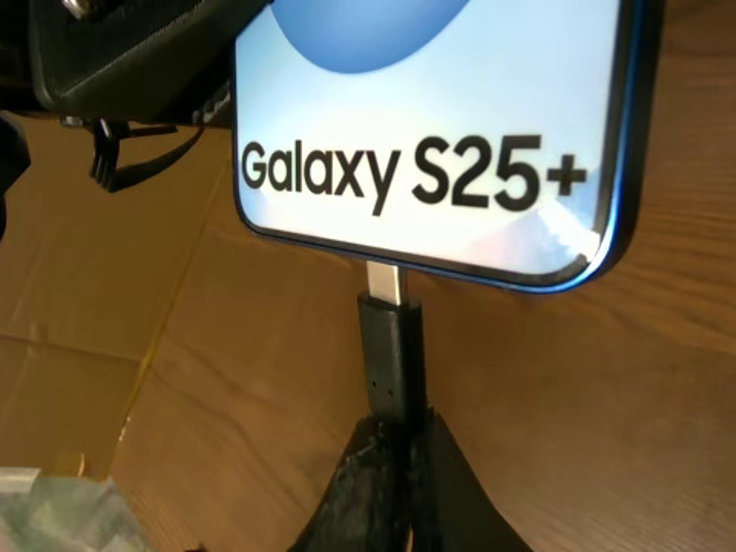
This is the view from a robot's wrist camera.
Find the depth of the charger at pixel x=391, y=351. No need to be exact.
The charger at pixel x=391, y=351 sits about 8 cm away.
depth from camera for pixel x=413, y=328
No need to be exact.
The depth is 8 cm.
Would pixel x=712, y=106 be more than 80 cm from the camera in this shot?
no
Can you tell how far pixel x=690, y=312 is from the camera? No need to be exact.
Roughly 31 cm.
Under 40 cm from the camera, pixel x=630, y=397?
yes
